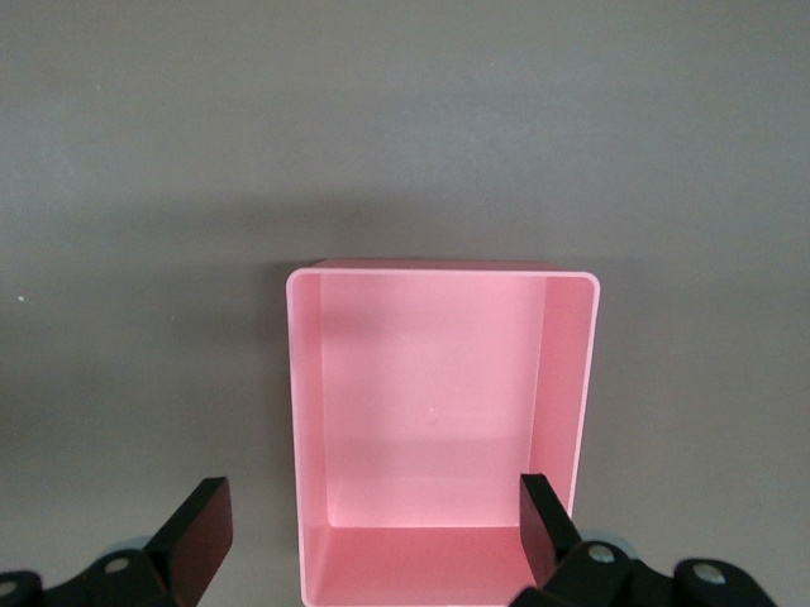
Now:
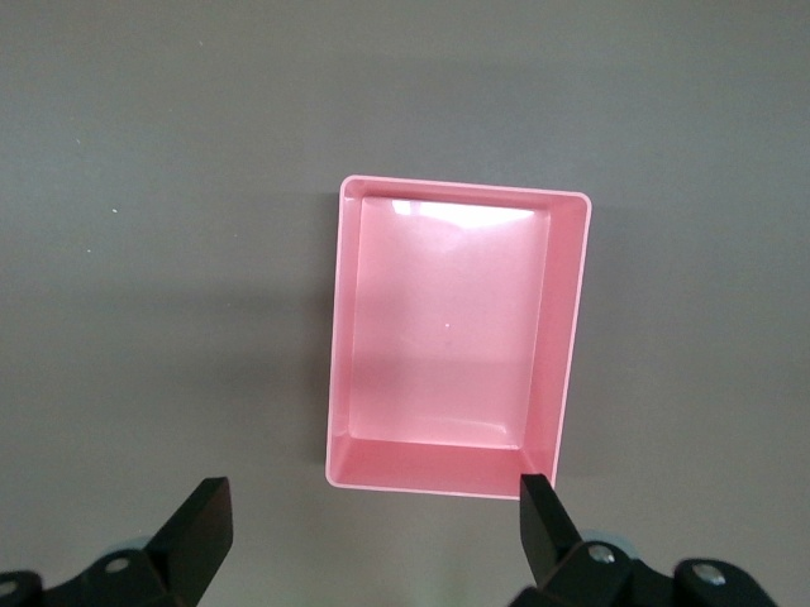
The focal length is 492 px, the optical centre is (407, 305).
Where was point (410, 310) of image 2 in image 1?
[388, 390]
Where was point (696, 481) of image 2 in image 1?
[714, 543]
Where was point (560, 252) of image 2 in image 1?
[560, 325]
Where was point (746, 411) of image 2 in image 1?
[770, 470]
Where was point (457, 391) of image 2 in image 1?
[447, 471]
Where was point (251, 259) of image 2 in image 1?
[195, 345]
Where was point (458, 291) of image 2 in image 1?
[442, 366]
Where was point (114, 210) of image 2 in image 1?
[22, 299]
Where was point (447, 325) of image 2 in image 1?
[431, 403]
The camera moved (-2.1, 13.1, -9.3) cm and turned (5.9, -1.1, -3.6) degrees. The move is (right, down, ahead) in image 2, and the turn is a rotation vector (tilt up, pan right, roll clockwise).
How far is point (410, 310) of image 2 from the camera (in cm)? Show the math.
In image 1: (388, 390)
Lens distortion: small
Without the rotation = (388, 390) rotated by (-5.9, 1.1, 3.6) degrees = (390, 442)
Disparity in y = 442 − 310 = 132 px
Pixels from centre = 442 − 305 = 137 px
Depth = (focal length × move down − pixels from centre × move ahead) / disparity = (492 × 13.1 − 137 × (-9.3)) / 132 = (6445.2 − (-1274.1)) / 132 = 7719.3 / 132 = 58.5 cm
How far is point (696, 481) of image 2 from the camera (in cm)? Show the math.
In image 1: (714, 543)
Lens distortion: small
Without the rotation = (714, 543) rotated by (-5.9, 1.1, 3.6) degrees = (728, 634)
Disparity in y = 634 − 481 = 153 px
Pixels from centre = 634 − 305 = 329 px
Depth = (focal length × move down − pixels from centre × move ahead) / disparity = (492 × 13.1 − 329 × (-9.3)) / 153 = (6445.2 − (-3059.7)) / 153 = 9504.9 / 153 = 62.1 cm
